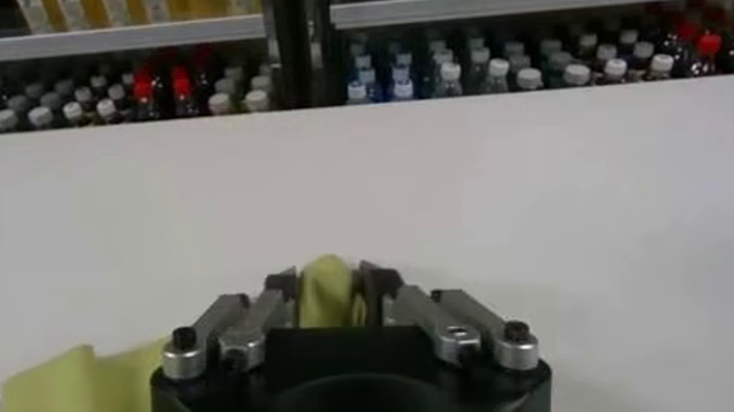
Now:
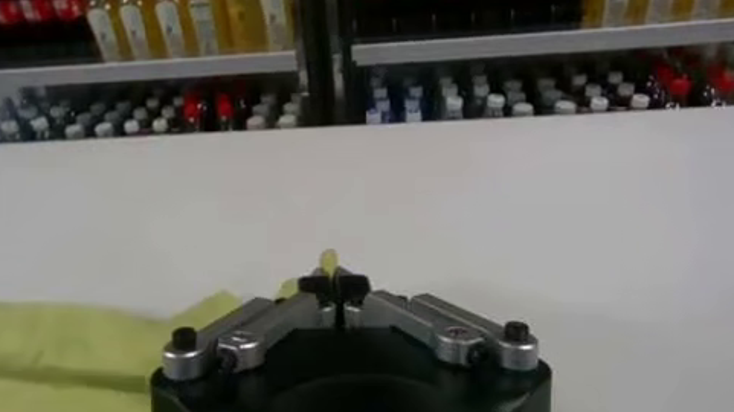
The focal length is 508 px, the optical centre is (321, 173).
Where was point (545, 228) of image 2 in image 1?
[677, 278]
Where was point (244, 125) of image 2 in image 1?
[206, 105]
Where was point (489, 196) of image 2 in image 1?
[568, 220]
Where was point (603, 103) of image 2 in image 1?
[620, 66]
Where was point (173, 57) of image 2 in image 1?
[115, 24]
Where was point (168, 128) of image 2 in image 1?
[116, 112]
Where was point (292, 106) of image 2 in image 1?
[261, 80]
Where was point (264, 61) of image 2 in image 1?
[226, 27]
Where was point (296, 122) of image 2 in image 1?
[268, 101]
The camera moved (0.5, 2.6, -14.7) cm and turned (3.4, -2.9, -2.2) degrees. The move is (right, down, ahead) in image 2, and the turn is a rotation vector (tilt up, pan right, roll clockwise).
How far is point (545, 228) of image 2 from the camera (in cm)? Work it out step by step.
Match in image 1: (677, 278)
Lens distortion: small
Corrected for the turn = (677, 278) rotated by (-3.4, 2.9, 2.2) degrees = (718, 329)
Shift in x = 718 - 545 = 173 px
Pixels from centre = 718 - 321 = 397 px
Depth = (focal length * move right - pixels from centre * move ahead) / shift = (508 * 0.5 - 397 * (-14.7)) / 173 = (254 - (-5835.9)) / 173 = 6089.9 / 173 = 35.2 cm
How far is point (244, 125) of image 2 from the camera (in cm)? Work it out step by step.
Match in image 1: (206, 105)
Lens distortion: small
Corrected for the turn = (206, 105) rotated by (-3.4, 2.9, 2.2) degrees = (235, 132)
Shift in x = 235 - 244 = -9 px, too small to triangulate
Depth ≈ 112.8 cm
